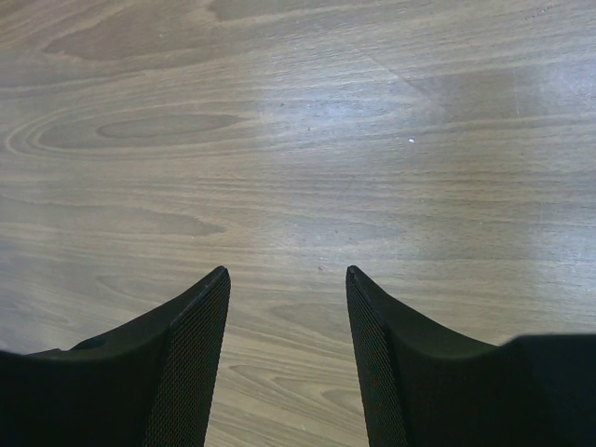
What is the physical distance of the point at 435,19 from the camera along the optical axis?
0.180 m

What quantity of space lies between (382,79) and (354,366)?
0.629 ft

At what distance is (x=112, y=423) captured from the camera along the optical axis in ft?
0.203

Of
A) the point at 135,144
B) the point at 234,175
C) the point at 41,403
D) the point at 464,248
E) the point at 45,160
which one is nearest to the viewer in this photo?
the point at 41,403

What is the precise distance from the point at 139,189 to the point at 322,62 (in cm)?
19.4

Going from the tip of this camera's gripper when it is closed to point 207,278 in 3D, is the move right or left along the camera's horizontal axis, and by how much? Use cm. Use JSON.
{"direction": "left", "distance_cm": 2.7}

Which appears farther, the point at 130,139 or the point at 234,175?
the point at 130,139

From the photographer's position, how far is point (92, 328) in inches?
16.38

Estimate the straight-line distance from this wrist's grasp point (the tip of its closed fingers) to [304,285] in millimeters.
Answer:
115

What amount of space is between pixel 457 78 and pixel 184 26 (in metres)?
0.181

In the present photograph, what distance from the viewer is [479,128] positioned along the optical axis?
184 mm

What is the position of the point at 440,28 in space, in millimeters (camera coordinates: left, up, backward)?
(-69, 98, -180)

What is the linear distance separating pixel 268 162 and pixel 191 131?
69 mm

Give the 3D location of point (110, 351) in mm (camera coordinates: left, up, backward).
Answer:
(35, -23, -66)

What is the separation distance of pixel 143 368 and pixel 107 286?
0.354 meters

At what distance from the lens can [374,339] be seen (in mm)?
91

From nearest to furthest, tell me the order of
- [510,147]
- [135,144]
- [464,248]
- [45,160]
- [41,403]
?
[41,403]
[510,147]
[464,248]
[135,144]
[45,160]

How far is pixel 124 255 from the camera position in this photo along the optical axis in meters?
0.350

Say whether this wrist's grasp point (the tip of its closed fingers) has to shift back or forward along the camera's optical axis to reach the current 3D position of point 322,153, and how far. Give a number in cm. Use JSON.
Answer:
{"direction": "forward", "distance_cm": 7.8}

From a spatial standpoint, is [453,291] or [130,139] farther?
[130,139]

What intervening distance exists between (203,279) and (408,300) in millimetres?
146

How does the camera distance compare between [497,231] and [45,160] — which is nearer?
[497,231]

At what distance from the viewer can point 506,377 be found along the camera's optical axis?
3.8 centimetres

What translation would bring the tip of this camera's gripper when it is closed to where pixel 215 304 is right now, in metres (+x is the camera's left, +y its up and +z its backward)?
(0.023, -0.007, 0.025)

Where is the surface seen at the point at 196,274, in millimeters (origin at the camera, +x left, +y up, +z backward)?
(88, -41, -310)

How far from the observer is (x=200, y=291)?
11.3cm

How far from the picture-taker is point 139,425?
68 mm
